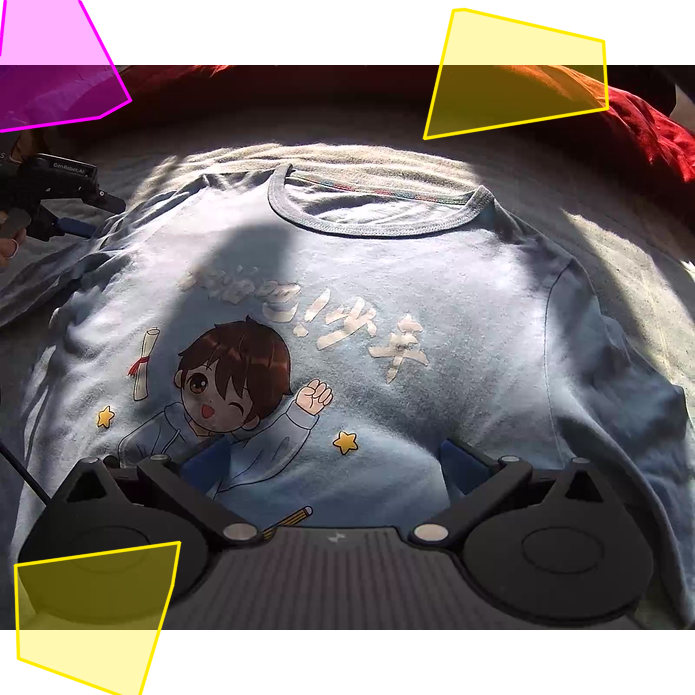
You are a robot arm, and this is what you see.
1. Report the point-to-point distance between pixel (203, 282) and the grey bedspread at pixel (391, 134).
0.302 m.
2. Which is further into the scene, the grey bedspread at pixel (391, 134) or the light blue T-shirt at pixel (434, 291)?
The grey bedspread.
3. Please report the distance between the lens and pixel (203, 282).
0.199 m.
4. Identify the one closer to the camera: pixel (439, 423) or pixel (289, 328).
Pixel (439, 423).
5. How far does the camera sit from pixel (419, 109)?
0.366 m.
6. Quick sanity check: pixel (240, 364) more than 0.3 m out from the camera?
No.
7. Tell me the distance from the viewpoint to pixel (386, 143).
0.308 m.
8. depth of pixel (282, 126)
0.369 m.
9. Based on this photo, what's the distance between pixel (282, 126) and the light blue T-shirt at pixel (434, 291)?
0.378 m.
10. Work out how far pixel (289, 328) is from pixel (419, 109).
0.439 m.
